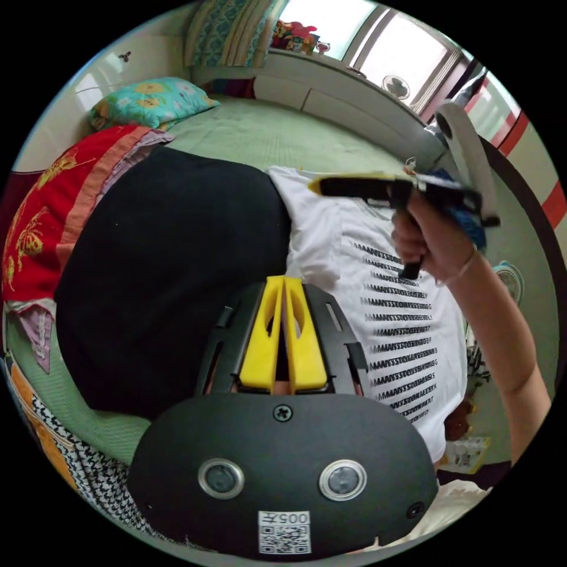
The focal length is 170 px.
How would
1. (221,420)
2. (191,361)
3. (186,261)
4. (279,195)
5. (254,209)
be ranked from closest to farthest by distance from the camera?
(221,420) → (191,361) → (186,261) → (254,209) → (279,195)

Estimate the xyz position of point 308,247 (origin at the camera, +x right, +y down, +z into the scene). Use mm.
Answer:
(39, -73, 294)

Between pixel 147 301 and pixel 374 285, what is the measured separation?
40.3 cm

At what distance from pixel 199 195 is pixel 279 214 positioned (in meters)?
0.140

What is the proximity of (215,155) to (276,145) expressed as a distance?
231 mm

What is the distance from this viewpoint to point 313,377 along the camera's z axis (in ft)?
0.211

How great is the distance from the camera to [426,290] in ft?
1.316

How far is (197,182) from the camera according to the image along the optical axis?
0.713ft

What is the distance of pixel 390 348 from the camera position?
299mm

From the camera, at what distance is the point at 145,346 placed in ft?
0.446

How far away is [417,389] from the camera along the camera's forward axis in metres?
0.275

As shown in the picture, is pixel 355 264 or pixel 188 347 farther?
pixel 355 264

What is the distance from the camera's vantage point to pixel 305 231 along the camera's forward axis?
296 millimetres

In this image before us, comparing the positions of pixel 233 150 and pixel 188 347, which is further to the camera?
pixel 233 150

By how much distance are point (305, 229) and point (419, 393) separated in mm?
460

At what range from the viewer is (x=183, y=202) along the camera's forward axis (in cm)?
19.4

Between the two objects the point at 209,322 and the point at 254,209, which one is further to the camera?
the point at 254,209

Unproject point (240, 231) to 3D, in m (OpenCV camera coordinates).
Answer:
(-0.067, -0.082, 0.228)

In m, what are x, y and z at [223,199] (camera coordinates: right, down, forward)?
(-0.099, -0.138, 0.230)

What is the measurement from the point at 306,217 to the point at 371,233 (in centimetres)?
19.8

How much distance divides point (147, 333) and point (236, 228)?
17.9 centimetres

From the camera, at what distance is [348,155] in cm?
65.1

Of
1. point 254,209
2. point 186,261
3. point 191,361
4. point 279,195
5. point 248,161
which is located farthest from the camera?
point 248,161
